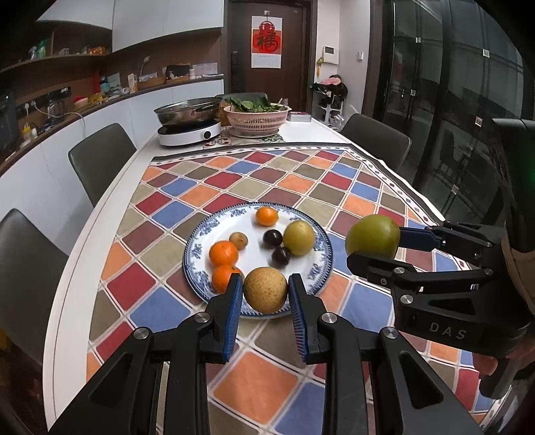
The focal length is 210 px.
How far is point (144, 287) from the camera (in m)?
0.249
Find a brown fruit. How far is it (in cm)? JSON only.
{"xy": [265, 289], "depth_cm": 11.2}
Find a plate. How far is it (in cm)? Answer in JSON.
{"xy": [201, 244], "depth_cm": 30.1}
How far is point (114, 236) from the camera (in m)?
0.320
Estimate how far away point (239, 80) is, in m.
1.785
